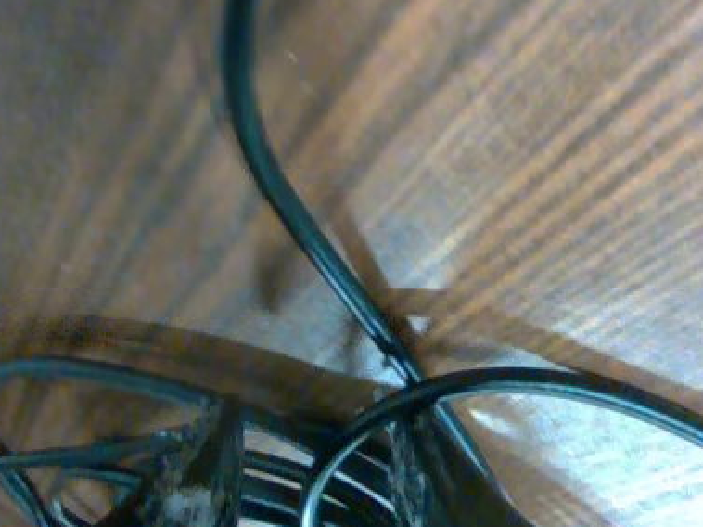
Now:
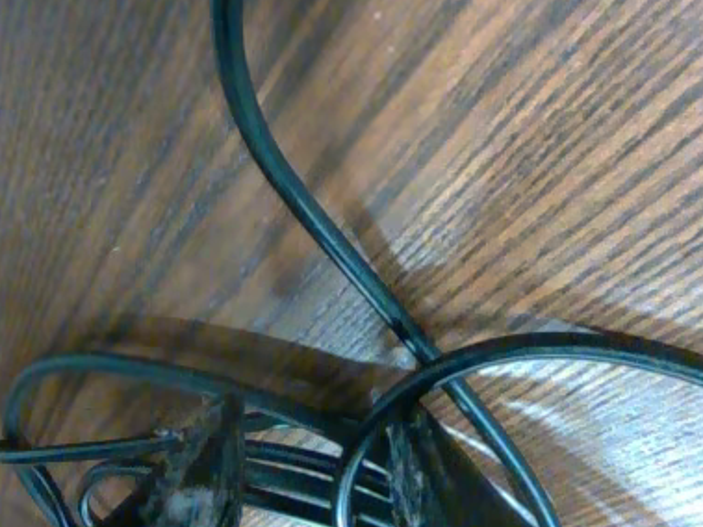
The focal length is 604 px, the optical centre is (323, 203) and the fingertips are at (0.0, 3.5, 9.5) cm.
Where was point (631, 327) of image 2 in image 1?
[604, 367]
